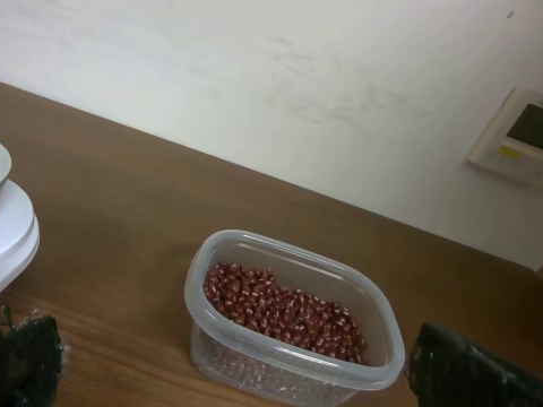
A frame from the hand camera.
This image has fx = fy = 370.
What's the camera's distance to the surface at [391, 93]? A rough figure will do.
About 571mm

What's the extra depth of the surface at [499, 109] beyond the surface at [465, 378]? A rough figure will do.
About 499mm

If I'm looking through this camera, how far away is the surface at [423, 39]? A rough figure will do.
About 536mm

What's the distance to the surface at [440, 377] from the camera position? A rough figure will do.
About 86mm

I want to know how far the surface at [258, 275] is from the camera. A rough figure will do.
About 307mm

